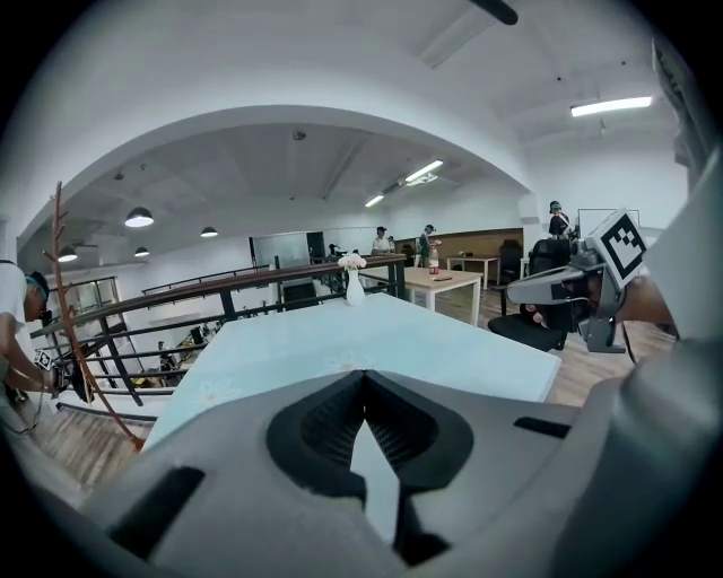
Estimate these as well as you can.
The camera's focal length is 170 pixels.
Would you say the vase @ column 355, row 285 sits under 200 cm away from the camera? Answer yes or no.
Yes.
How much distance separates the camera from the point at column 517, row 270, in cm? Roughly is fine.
Around 307 cm.
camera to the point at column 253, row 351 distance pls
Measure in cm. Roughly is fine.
Around 53 cm.
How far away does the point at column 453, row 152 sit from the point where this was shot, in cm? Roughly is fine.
Around 151 cm.
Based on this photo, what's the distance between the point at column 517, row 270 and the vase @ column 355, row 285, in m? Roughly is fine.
Around 4.19 m.
